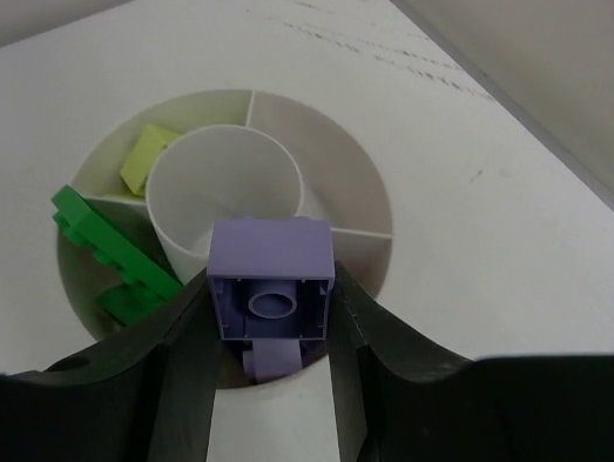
In this picture, how far from the camera is the spot at pixel (x=444, y=62)? Answer in a sentence. -> In camera coordinates, the spot at pixel (x=444, y=62) has a depth of 385 millimetres.
Out of the spot at pixel (x=572, y=262) and the spot at pixel (x=251, y=245), which one is the farther away? Answer in a sentence. -> From the camera's viewpoint, the farther of the spot at pixel (x=572, y=262) and the spot at pixel (x=251, y=245) is the spot at pixel (x=572, y=262).
I want to know how far the spot at pixel (x=44, y=78) is from the camera. Answer in a sentence. -> The camera sees the spot at pixel (x=44, y=78) at a depth of 343 millimetres.
Estimate the distance from the camera to the spot at pixel (x=566, y=259). Answer in a sentence. -> The camera is separated from the spot at pixel (x=566, y=259) by 318 millimetres.
What distance separates the spot at pixel (x=264, y=300) from the camera? Answer in a sentence. -> The spot at pixel (x=264, y=300) sits 132 millimetres from the camera.
depth from camera for the spot at pixel (x=425, y=7)
Answer in a sentence. -> From the viewpoint of this photo, the spot at pixel (x=425, y=7) is 436 millimetres away.
